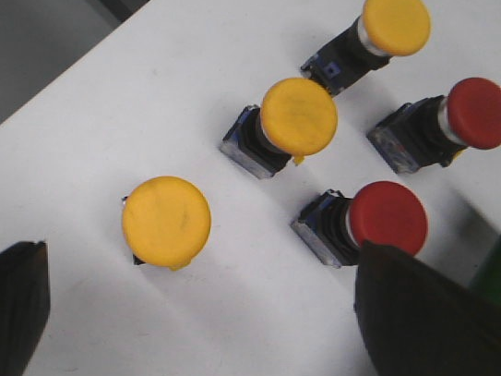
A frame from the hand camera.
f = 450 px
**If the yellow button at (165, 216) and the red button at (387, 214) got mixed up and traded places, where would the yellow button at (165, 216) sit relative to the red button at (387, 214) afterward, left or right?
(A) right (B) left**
(A)

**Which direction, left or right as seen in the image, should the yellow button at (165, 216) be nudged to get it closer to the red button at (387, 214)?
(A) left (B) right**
(B)

